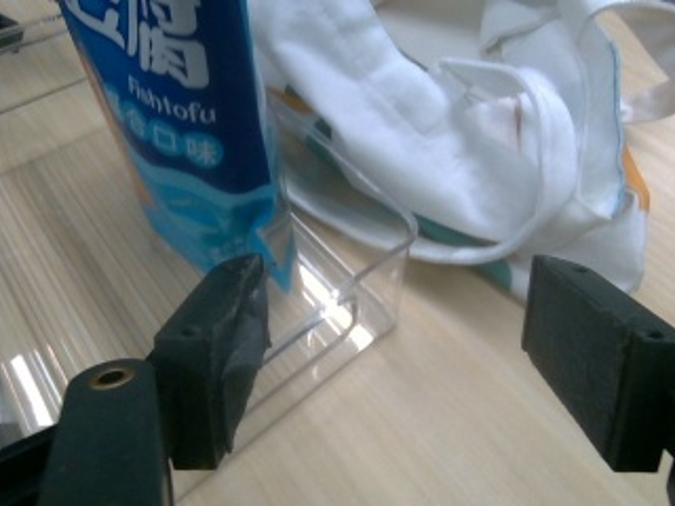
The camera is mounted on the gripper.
The camera's distance to the white cloth bag at (x=456, y=138) is greater than its distance to the blue snack bag at (x=186, y=127) by 3.2 inches.
The actual distance between the surface at (x=114, y=159) and the surface at (x=382, y=100) is close to 7.5 inches.
Seen from the camera, the surface at (x=382, y=100) lies at a depth of 9.6 inches.
The blue snack bag at (x=186, y=127) lies at a distance from the white cloth bag at (x=456, y=138) of about 5.6 inches.
For the surface at (x=522, y=154) versus the surface at (x=114, y=159), the deeper object is the surface at (x=114, y=159).
The distance from the camera to the surface at (x=570, y=47) is 9.7 inches.
The camera sees the surface at (x=336, y=363) at a depth of 9.1 inches.
Seen from the camera, of the surface at (x=24, y=64) and the surface at (x=165, y=95) the further one is the surface at (x=24, y=64).
